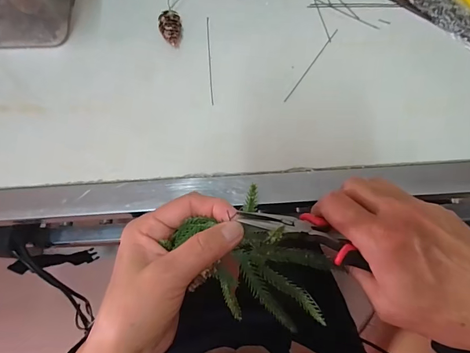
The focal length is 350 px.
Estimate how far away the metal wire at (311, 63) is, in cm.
35.4
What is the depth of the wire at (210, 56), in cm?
35.7
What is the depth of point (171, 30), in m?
0.347
